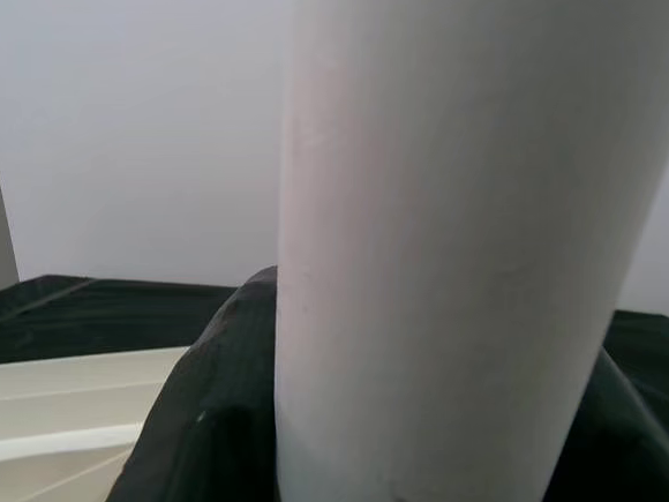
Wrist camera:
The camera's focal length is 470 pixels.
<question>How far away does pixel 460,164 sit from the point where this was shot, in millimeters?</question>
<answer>about 46 millimeters</answer>
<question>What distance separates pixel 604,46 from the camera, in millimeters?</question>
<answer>about 42 millimeters</answer>
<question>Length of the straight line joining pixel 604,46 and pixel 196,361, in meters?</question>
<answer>about 0.058 meters</answer>
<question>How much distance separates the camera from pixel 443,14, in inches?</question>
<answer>about 1.7 inches</answer>
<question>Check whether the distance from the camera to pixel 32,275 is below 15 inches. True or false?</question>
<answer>false</answer>
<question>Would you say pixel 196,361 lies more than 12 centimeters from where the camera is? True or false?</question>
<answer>false</answer>
